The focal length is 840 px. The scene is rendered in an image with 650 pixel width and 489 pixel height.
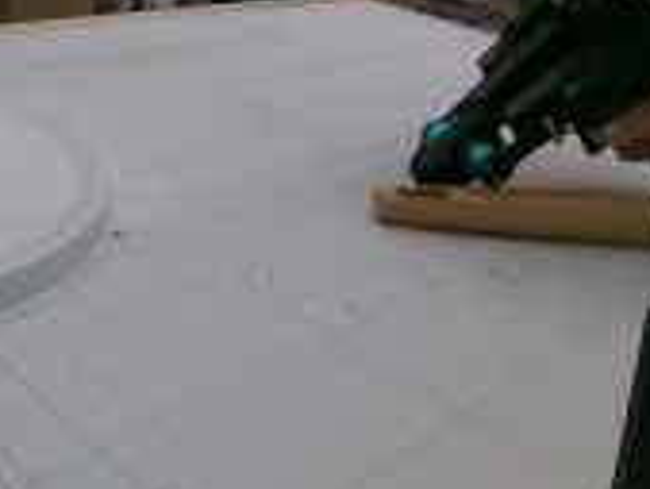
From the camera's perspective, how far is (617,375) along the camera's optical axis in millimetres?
300

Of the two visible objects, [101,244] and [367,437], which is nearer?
[367,437]

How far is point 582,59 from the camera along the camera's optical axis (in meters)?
0.375

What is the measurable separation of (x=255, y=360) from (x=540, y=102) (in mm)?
182

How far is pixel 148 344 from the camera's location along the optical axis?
0.827 ft

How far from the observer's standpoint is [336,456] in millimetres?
228

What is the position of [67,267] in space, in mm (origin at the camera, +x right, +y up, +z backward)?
(-88, -8, -275)

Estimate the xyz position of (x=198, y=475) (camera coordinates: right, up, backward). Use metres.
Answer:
(-0.032, -0.058, -0.207)

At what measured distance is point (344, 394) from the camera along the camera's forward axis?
0.833ft

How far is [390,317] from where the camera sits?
0.300m

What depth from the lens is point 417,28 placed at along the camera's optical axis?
735 mm

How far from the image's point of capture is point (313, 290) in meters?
0.305

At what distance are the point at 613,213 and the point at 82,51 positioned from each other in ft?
1.034

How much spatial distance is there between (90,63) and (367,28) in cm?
27.9

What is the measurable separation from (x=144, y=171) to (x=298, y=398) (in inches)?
6.32

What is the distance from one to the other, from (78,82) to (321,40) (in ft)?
0.777

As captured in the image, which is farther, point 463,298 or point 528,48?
point 528,48

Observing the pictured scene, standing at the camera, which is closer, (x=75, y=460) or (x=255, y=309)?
(x=75, y=460)

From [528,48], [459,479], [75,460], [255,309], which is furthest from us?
[528,48]

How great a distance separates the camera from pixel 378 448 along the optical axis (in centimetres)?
23.5

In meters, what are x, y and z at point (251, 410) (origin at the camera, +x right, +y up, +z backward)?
(-0.021, -0.047, -0.237)

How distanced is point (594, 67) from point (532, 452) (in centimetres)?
18.1

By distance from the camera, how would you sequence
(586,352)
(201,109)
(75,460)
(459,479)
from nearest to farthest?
(75,460), (459,479), (586,352), (201,109)
